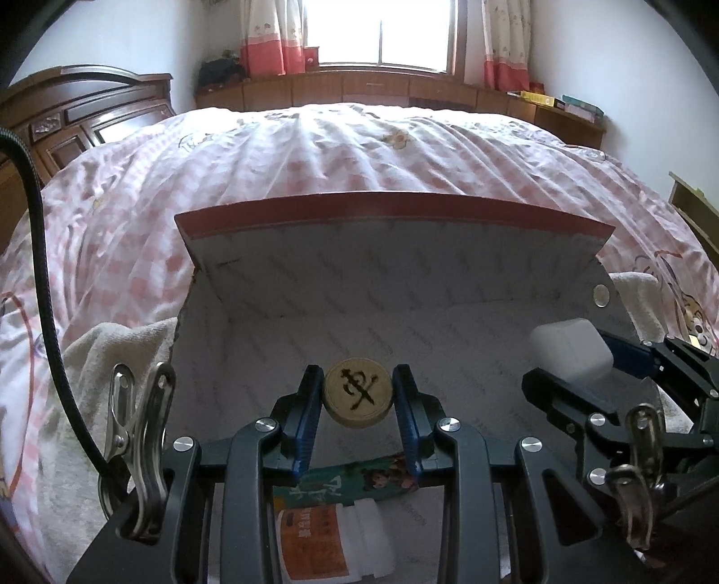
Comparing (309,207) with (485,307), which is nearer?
(309,207)

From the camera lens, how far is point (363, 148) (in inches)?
12.85

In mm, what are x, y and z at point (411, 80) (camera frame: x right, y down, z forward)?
(396, -1722, 1616)

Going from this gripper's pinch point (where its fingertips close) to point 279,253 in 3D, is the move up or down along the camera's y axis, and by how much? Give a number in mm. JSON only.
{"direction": "up", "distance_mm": 60}

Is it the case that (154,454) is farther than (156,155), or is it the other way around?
(156,155)

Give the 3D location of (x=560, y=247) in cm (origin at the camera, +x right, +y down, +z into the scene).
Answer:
(13.3, -3.7, 14.7)

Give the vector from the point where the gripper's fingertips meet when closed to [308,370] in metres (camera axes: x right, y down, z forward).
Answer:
(-0.022, -0.006, -0.017)

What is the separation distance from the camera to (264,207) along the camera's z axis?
0.114 meters

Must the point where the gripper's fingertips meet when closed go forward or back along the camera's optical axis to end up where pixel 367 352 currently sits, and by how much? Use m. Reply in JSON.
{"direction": "forward", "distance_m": 0.038}

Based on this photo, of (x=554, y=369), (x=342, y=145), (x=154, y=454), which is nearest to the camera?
(x=154, y=454)

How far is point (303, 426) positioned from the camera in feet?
0.265

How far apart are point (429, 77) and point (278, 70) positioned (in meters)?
1.183

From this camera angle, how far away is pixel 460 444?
68 millimetres

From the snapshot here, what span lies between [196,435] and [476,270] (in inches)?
7.38

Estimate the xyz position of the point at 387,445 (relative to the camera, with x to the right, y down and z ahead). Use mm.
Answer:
(14, 77, 133)

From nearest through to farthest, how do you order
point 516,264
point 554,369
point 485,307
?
point 554,369 < point 516,264 < point 485,307

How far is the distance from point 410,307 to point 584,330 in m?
0.117

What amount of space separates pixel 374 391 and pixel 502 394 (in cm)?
9.5

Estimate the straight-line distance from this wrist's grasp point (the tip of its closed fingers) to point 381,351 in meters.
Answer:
0.041

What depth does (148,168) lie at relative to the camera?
0.392 metres

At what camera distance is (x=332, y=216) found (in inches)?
4.85

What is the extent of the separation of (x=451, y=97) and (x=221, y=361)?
245.6cm

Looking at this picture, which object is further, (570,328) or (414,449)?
(570,328)

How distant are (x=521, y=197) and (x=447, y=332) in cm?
25.0

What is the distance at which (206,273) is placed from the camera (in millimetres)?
139

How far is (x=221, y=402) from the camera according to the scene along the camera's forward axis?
14.3cm

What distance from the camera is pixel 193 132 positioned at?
0.551 metres
